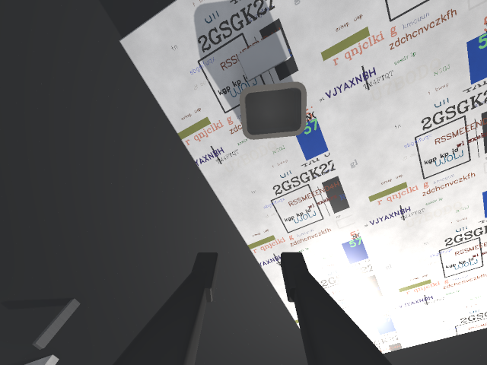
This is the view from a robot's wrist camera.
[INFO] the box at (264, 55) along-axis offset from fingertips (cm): 25.6
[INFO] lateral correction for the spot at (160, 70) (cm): left: 13.8
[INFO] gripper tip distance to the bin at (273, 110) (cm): 28.5
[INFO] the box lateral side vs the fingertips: right
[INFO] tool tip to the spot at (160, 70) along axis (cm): 27.9
